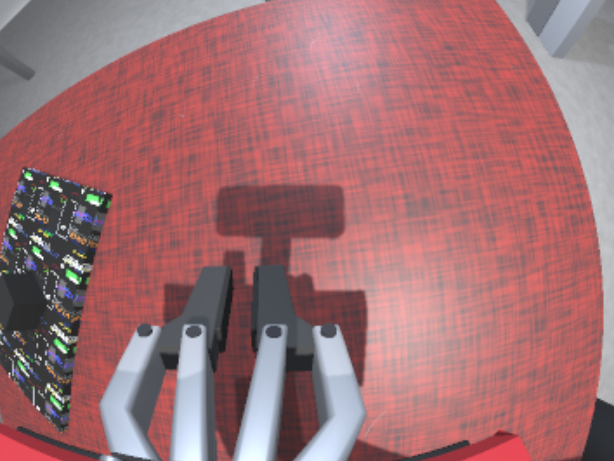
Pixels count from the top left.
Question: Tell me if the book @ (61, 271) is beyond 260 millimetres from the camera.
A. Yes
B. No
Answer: B. No

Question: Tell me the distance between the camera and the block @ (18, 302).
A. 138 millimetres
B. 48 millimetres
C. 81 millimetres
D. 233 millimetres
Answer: A. 138 millimetres

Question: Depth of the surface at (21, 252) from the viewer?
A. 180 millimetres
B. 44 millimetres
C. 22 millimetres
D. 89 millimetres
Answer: A. 180 millimetres

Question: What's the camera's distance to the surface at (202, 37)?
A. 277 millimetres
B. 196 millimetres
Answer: B. 196 millimetres

